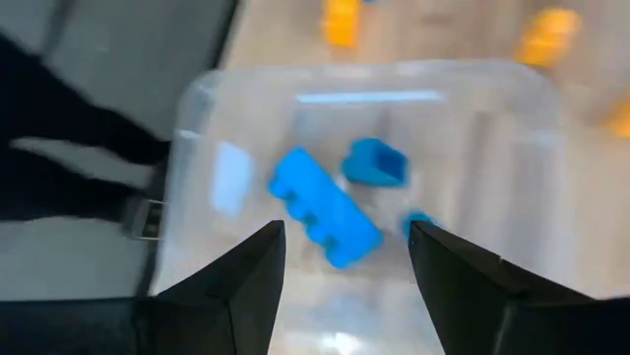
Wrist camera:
1. To retreat from the yellow block at (547,38), should a gripper at the image's centre head right or left in the picture?
Left
2. Which half of the frame is the better place to drop a tool that must not touch the yellow block at (547,38), right or left?
Left
